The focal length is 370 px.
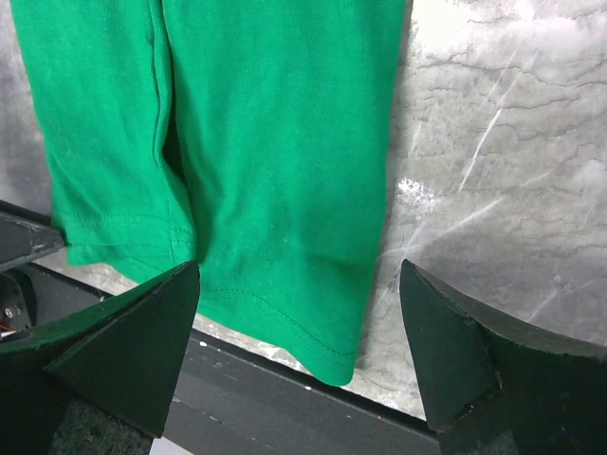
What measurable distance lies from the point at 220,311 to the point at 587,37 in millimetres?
200

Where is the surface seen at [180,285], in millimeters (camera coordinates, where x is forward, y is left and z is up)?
(128, 45, -21)

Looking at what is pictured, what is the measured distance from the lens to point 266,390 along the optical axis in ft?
0.76

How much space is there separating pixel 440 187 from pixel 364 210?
1.24 inches

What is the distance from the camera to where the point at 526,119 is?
0.12m

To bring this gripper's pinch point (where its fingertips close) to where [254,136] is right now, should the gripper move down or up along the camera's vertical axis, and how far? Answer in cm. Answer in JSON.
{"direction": "up", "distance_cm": 5.9}

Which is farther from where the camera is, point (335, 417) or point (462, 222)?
point (335, 417)

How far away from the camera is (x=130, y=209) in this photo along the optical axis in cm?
22.7

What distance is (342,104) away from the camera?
0.473ft

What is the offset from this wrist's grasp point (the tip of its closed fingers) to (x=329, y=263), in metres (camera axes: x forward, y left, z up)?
(0.021, -0.014, 0.002)

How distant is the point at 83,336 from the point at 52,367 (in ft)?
0.04

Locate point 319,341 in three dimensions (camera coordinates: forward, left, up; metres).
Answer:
(0.182, -0.004, -0.056)

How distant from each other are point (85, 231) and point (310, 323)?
16.5 cm

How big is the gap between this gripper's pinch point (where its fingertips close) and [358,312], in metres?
0.04

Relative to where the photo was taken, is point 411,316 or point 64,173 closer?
point 411,316

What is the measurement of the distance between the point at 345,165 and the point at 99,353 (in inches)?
4.24

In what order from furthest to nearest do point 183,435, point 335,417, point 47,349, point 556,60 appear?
point 183,435 > point 335,417 > point 556,60 > point 47,349

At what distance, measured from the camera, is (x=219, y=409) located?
10.19 inches

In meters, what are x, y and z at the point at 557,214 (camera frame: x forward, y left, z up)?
(0.128, -0.085, 0.004)

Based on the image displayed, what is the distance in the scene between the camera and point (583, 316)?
0.442 feet

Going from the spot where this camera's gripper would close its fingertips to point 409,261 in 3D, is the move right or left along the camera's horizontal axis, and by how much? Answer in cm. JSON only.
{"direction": "right", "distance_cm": 4.6}

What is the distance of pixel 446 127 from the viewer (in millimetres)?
136

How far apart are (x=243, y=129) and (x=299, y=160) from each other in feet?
0.10

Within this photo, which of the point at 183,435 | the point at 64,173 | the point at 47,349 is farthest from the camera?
the point at 183,435

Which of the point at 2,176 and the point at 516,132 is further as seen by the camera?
the point at 2,176

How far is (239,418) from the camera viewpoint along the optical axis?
0.825 ft

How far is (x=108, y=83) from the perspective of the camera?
192 millimetres
